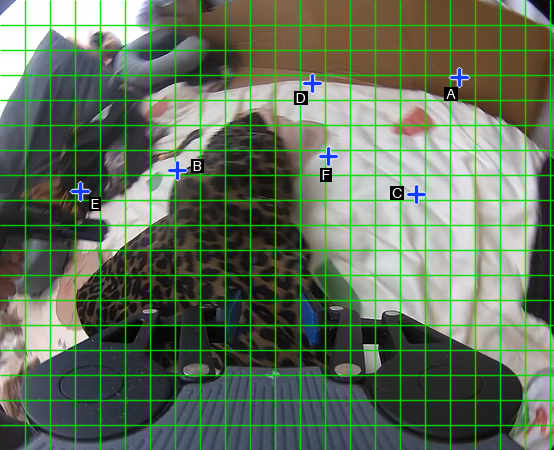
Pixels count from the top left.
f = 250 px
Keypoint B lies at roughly 46 centimetres from the camera.
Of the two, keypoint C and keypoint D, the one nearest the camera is keypoint C.
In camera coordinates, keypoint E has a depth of 48 centimetres.
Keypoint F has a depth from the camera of 34 centimetres.
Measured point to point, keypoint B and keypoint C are 40 centimetres apart.
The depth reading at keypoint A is 27 centimetres.
